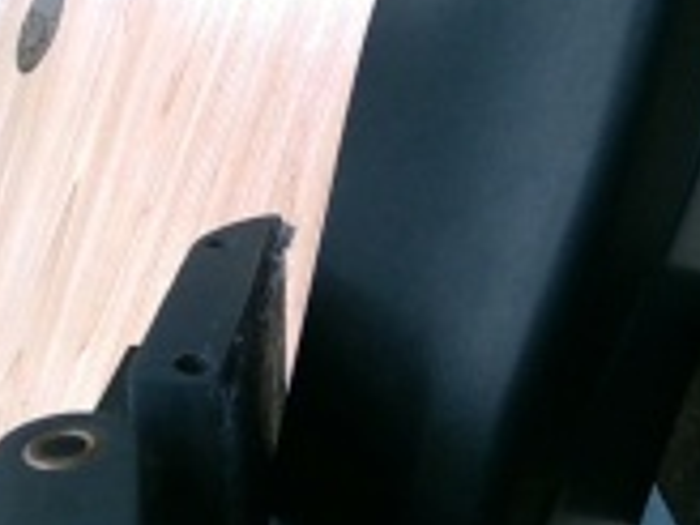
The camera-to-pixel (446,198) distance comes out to 6.5 centimeters.
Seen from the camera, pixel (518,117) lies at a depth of 6.1 centimeters.
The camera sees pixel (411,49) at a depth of 7.0 centimeters.
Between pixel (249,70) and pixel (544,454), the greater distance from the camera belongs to pixel (249,70).
